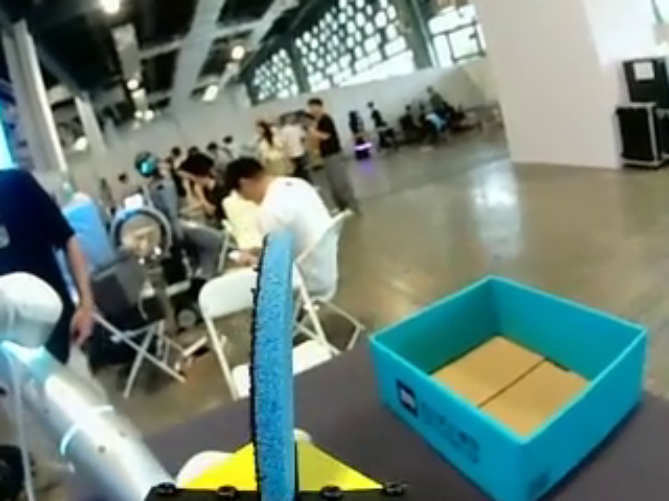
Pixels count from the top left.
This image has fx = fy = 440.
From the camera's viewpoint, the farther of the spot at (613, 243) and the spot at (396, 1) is the spot at (396, 1).
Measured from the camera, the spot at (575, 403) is 0.46 meters away.
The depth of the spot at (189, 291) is 3.51 meters.
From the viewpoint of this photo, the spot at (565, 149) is 5.18 meters away.
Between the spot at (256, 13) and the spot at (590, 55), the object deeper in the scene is the spot at (256, 13).
